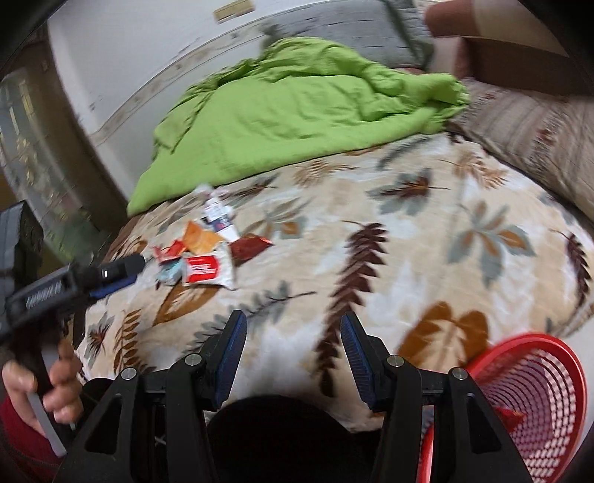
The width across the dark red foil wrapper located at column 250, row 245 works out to 1.5 inches.
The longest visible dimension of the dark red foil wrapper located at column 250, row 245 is 2.2 inches.
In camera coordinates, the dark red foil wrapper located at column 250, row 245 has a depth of 13.8 inches.
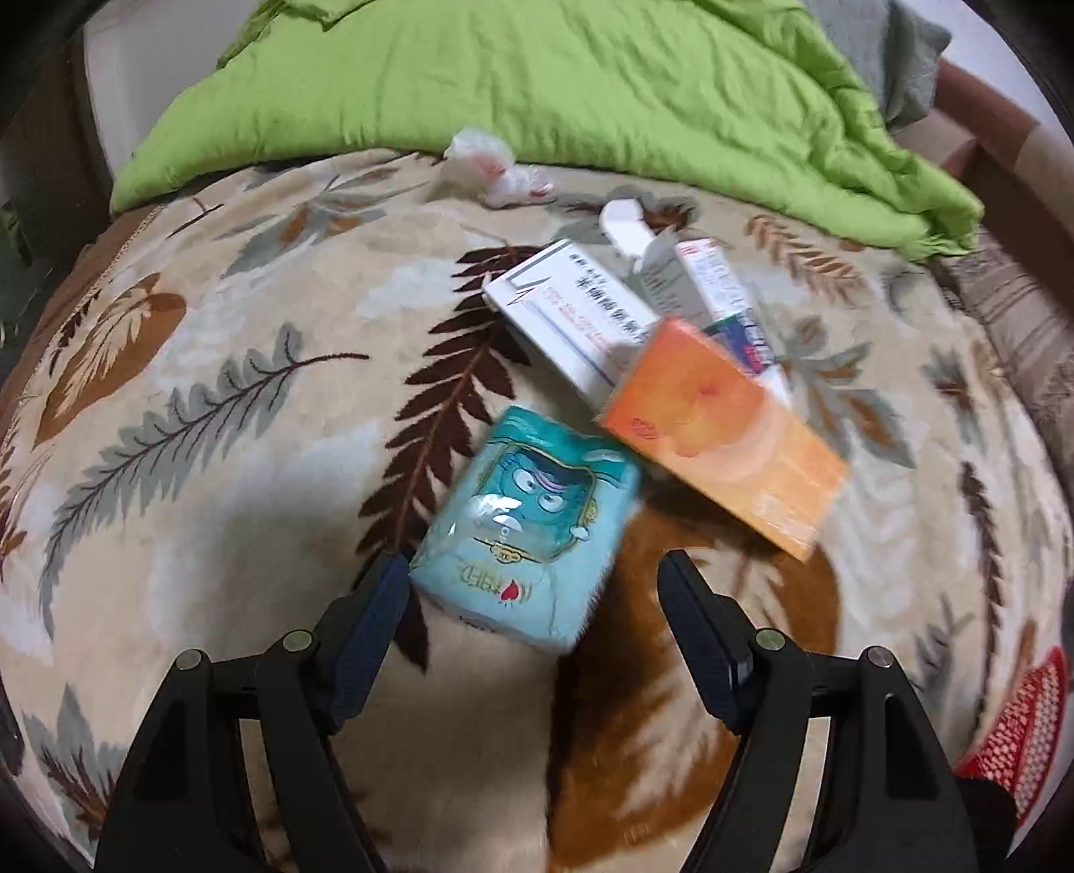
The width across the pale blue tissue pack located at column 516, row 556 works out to 2.1 inches.
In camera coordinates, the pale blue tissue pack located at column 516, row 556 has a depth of 4.5 inches.
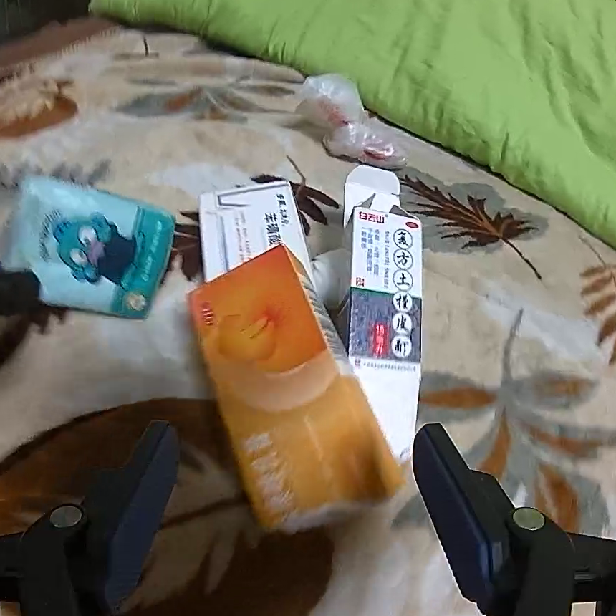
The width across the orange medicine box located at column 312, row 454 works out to 2.0 inches.
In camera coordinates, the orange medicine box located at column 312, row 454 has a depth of 5.7 inches.
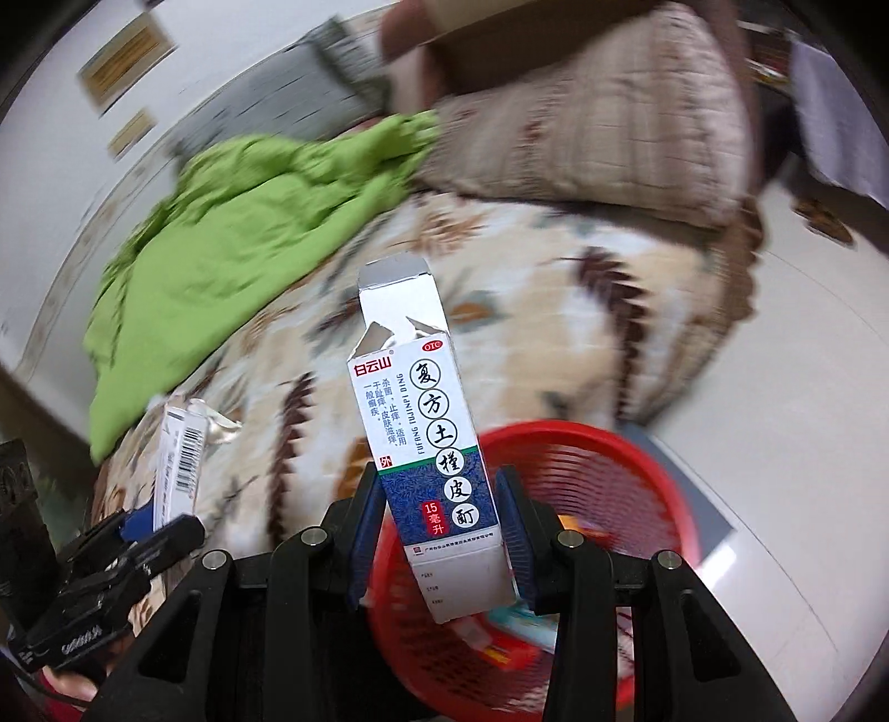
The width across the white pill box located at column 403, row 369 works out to 1.3 inches.
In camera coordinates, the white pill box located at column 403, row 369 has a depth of 4.2 inches.
